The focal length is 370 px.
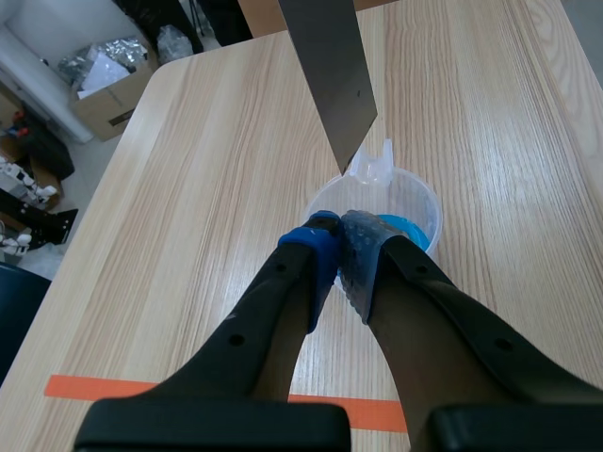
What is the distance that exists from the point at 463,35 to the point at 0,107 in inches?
90.19

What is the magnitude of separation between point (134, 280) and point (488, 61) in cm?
46.0

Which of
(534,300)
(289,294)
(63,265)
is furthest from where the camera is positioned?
(63,265)

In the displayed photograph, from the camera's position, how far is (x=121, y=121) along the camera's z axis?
1944mm

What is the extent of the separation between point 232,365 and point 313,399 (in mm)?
240

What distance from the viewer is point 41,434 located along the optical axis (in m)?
0.34

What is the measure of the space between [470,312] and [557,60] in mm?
429

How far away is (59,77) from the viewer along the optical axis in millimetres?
1979

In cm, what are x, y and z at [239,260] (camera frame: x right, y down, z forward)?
(-6.5, 2.8, 37.0)

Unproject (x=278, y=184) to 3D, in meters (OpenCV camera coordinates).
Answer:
(-0.029, -0.054, 0.409)

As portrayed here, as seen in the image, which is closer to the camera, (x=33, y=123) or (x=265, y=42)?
(x=265, y=42)

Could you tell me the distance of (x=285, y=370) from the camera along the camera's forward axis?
3.34 inches

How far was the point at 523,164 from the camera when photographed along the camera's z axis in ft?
1.08

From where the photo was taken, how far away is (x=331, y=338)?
0.982 feet

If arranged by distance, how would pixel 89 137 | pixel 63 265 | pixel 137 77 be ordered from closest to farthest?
pixel 63 265 → pixel 137 77 → pixel 89 137

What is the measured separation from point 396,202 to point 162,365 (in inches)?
9.87

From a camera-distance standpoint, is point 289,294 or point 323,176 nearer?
point 289,294

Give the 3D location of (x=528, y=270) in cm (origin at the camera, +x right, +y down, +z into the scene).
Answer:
(17.0, 2.9, 28.1)

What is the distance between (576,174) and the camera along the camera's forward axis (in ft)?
1.01

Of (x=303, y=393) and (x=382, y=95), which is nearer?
(x=303, y=393)

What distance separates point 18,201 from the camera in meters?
1.60

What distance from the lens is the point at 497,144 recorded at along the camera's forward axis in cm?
34.8

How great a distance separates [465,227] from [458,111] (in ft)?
0.47
